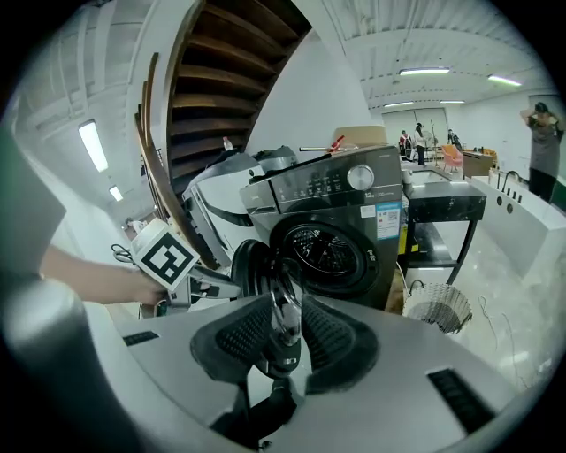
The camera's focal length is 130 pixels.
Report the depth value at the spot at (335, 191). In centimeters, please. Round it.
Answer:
37 cm
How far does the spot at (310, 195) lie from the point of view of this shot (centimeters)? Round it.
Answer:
42 cm
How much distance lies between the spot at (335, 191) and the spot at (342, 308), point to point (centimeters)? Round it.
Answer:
35 cm
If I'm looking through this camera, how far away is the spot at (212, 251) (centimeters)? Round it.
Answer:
128 cm
